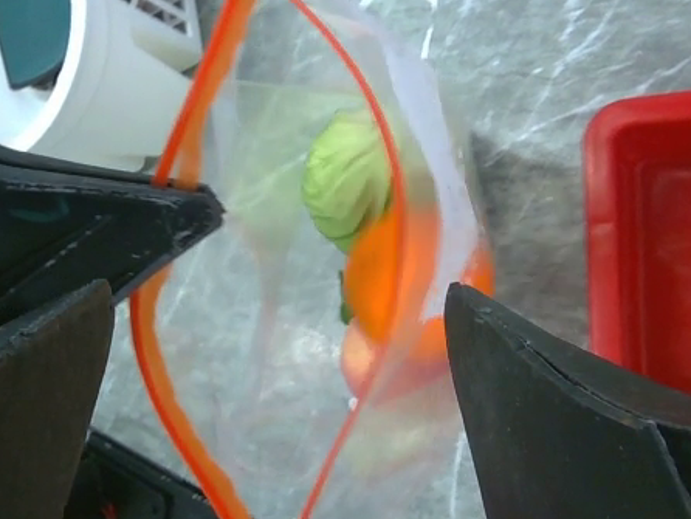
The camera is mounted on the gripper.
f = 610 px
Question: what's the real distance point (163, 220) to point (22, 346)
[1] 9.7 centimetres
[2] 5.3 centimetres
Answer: 1

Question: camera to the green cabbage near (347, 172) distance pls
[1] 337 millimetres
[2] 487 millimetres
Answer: 1

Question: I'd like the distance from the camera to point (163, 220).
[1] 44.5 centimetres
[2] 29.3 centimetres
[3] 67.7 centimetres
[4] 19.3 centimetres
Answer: 4

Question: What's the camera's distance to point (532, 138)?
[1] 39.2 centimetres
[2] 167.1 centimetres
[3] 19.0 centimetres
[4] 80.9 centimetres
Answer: 1

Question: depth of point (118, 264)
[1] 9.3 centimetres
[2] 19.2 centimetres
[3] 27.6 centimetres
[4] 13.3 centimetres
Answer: 2

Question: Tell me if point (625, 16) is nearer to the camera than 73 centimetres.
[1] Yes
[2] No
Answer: 1

